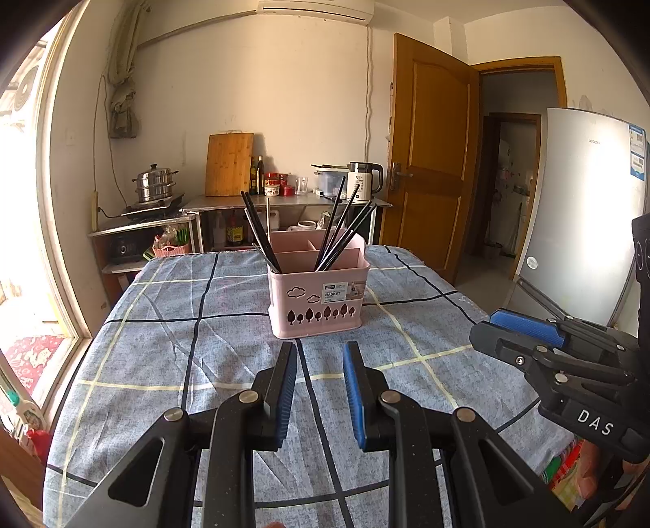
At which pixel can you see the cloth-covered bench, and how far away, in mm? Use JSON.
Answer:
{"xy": [163, 345], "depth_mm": 325}

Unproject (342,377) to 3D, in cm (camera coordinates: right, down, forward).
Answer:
(2.7, 12.3, 31.3)

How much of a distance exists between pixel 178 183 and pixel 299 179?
2.822 feet

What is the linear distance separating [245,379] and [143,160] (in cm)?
180.6

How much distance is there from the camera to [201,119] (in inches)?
50.18

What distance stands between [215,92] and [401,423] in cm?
191.1

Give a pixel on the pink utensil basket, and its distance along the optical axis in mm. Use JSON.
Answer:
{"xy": [319, 301], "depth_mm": 367}

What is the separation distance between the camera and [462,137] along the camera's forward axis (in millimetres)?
1374

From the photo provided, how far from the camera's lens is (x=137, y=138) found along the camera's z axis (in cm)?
116.4

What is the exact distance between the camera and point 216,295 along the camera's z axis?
1.493 feet

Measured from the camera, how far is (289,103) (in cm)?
137.4

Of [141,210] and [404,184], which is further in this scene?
[404,184]

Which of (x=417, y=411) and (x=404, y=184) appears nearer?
(x=417, y=411)

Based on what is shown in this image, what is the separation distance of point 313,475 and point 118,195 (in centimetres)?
193.3

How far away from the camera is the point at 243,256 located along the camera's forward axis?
2.092 feet

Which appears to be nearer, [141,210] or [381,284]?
[381,284]

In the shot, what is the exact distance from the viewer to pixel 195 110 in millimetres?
1228

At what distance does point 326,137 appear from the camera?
5.060 ft

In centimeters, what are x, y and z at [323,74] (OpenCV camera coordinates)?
(1.5, -148.8, 130.0)
